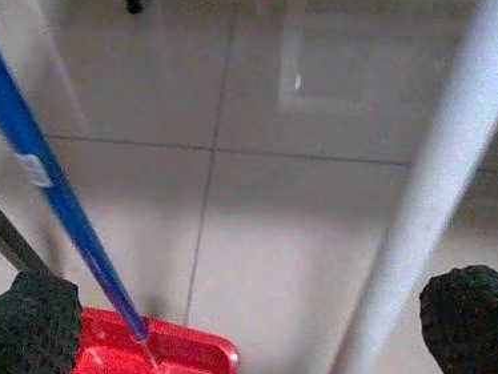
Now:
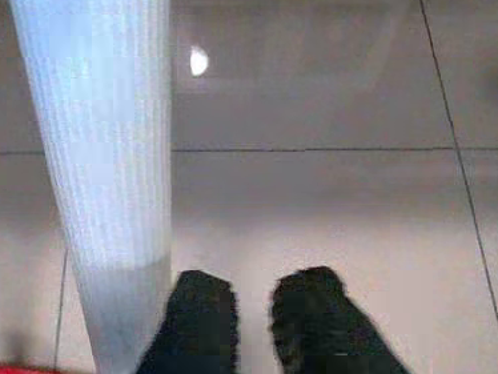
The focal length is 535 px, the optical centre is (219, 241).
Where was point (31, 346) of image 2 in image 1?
[164, 309]
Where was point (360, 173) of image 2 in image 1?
[472, 192]
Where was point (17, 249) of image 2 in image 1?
[158, 226]
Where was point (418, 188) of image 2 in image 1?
out of view
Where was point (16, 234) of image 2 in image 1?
[157, 214]
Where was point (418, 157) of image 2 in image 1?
out of view
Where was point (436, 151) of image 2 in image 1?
out of view
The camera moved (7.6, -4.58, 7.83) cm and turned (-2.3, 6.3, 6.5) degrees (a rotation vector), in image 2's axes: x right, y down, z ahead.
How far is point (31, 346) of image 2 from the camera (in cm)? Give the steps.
Same point in image 1: (164, 309)
Lens distortion: small
With the camera's turn undone = (164, 309) rotated by (2.3, -6.3, -6.5) degrees = (111, 297)
Parallax in x = 111 - 31 = 80 px
Pixels from centre = 111 - 219 = -108 px
Depth = (focal length · move right - pixels from centre · move ahead) / parallax = (535 · 7.6 - (-108) · 7.83) / 80 = (4066 - (-845.64)) / 80 = 4911.64 / 80 = 61.4 cm
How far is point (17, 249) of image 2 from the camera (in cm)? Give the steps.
Same point in image 1: (158, 226)
Lens distortion: small
With the camera's turn undone = (158, 226) rotated by (2.3, -6.3, -6.5) degrees = (95, 215)
Parallax in x = 95 - 17 = 78 px
Pixels from centre = 95 - 219 = -124 px
Depth = (focal length · move right - pixels from centre · move ahead) / parallax = (535 · 7.6 - (-124) · 7.83) / 78 = (4066 - (-970.92)) / 78 = 5036.92 / 78 = 64.6 cm
